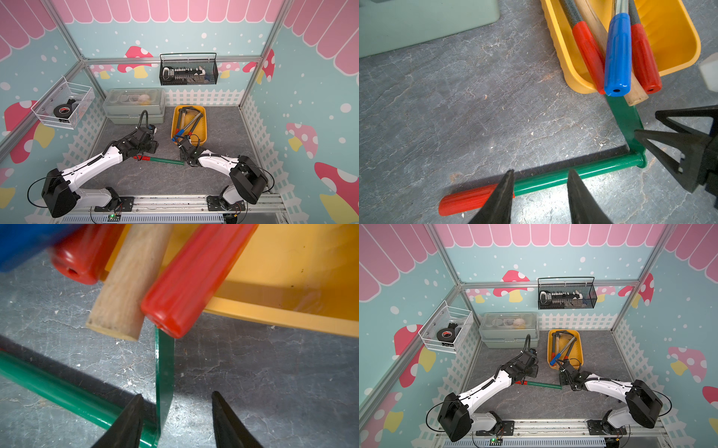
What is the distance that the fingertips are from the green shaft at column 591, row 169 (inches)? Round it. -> 6
